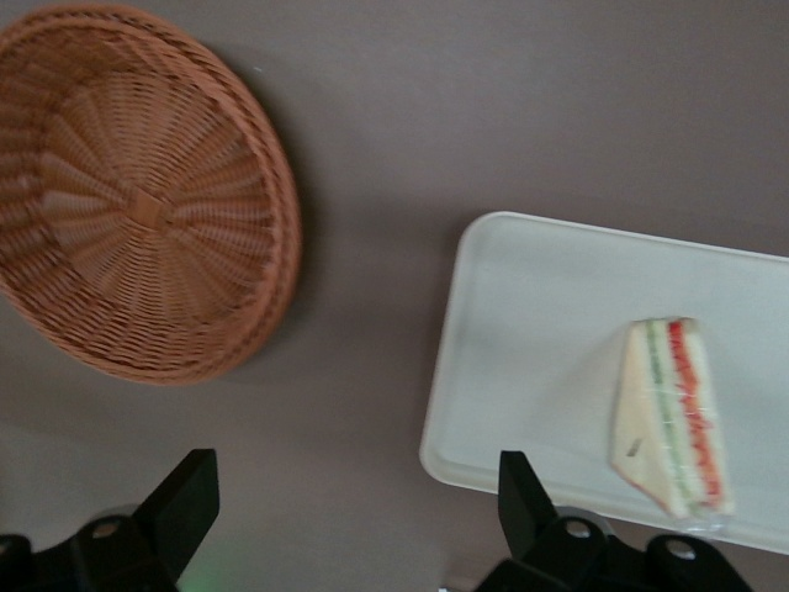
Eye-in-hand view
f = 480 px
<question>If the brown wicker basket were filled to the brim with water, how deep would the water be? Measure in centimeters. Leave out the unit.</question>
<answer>4.5</answer>
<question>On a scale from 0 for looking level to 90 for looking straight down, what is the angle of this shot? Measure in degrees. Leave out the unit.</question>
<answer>69</answer>
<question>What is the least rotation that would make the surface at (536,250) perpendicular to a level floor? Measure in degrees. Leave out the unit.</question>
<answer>90</answer>
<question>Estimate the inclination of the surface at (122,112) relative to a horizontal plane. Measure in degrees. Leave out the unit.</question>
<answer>3</answer>
